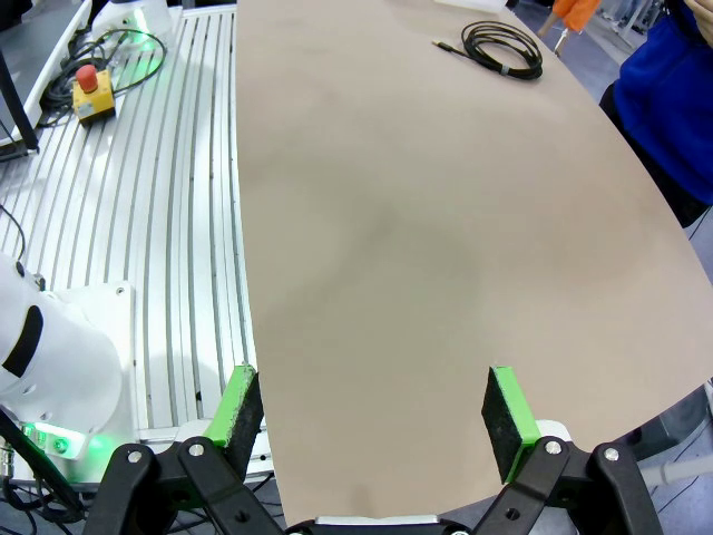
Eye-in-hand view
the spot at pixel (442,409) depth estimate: 11.7 inches.
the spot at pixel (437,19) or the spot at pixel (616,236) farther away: The spot at pixel (437,19).
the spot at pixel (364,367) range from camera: 12.0 inches.
